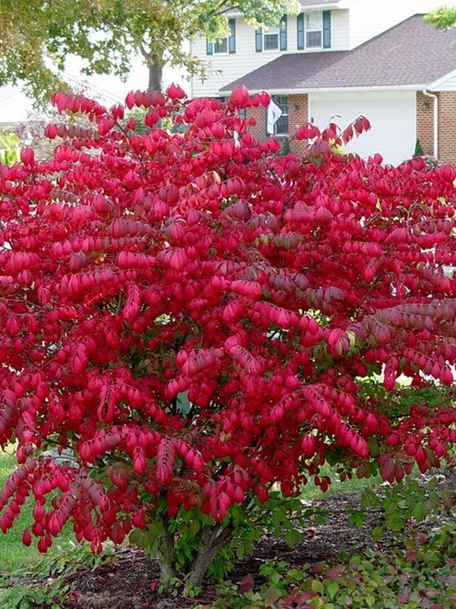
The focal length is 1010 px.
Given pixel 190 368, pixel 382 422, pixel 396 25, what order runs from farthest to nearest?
pixel 396 25
pixel 382 422
pixel 190 368

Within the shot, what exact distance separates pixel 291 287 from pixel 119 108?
4.12 feet

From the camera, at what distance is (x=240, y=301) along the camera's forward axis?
3772 millimetres

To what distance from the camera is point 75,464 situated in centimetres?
487

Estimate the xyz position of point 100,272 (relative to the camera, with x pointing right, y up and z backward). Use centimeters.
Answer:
(-47, 12, -373)

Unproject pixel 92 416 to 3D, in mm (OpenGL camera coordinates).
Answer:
(-566, -466, -4173)

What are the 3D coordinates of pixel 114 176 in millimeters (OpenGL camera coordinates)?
(-489, 547, -4380)

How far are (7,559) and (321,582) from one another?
216 cm

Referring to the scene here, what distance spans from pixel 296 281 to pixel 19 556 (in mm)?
3025

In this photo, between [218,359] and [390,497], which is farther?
[390,497]

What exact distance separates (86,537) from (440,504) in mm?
1829

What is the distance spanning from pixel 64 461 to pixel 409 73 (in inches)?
1251

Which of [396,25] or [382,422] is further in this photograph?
[396,25]

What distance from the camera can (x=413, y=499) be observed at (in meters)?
4.96

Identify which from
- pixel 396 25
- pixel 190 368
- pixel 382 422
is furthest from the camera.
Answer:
pixel 396 25

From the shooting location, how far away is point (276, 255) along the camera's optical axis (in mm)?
4298

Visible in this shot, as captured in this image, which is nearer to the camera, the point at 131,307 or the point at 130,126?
the point at 131,307

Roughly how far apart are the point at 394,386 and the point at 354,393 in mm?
483

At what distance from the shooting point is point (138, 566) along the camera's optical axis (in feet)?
18.1

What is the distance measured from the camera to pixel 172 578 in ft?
16.5

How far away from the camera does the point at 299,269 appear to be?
4.26 meters

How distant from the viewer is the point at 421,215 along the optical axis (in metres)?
4.57

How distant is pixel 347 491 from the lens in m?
6.94
